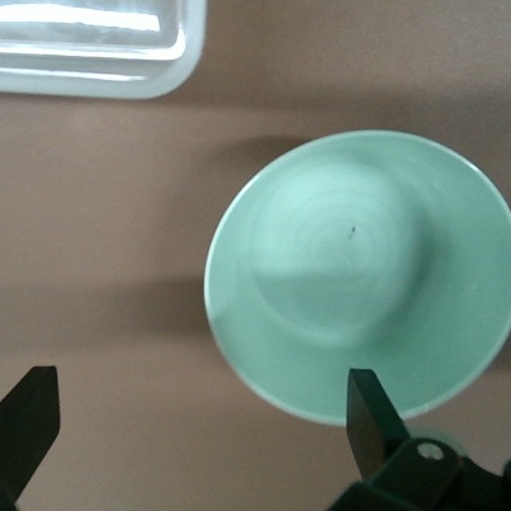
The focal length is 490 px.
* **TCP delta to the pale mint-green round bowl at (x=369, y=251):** 74 millimeters right / 38 millimeters up / 69 millimeters forward
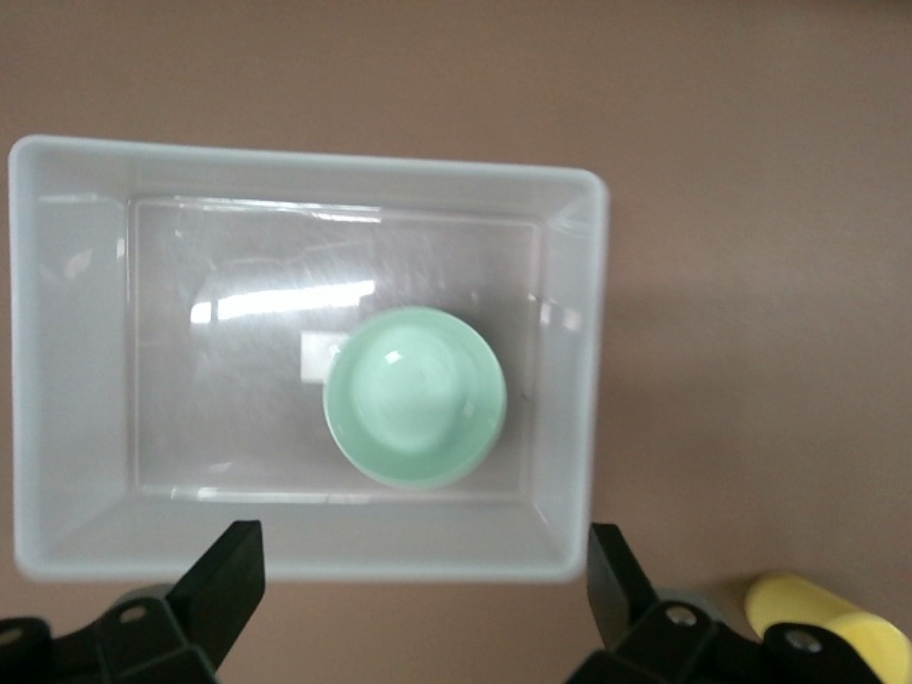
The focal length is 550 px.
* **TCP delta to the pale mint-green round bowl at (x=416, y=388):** 23 millimeters left / 10 millimeters up / 252 millimeters forward
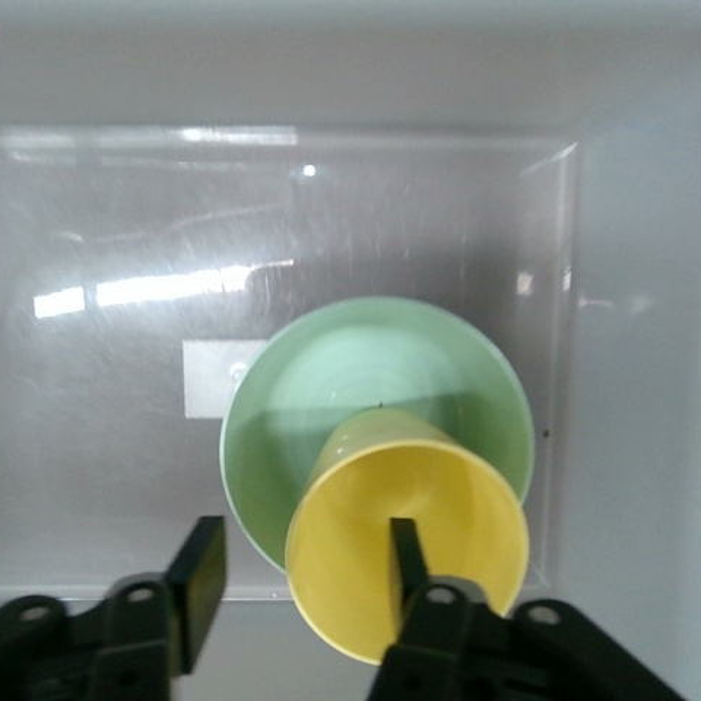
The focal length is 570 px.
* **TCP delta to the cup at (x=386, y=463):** 31 millimeters right / 6 millimeters up / 93 millimeters forward
